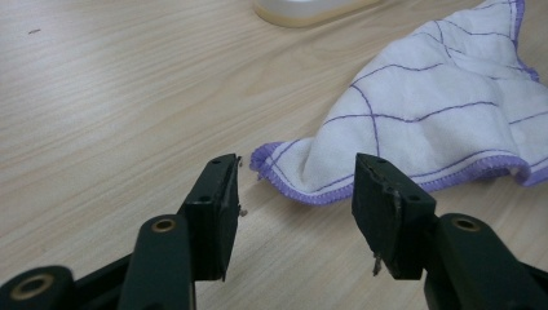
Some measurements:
The point at (102, 193) appears at a camera distance of one hundred forty-four millimetres.
The camera is separated from the point at (484, 123) by one hundred sixty-two millimetres.
The range from the camera to the point at (78, 13) is two hundred thirty-seven millimetres.
The estimated depth of the point at (250, 20) from the camera is two hundred sixty-three millimetres.
In this image, the depth of the point at (288, 181) is roughly one hundred forty-seven millimetres.
From the look of it, the point at (294, 167) is one hundred fifty-one millimetres from the camera.
From the look of it, the point at (356, 49) is two hundred fifty-three millimetres from the camera.
The Euclidean distance from the point at (484, 123) to the point at (250, 20) measures two hundred eight millimetres.
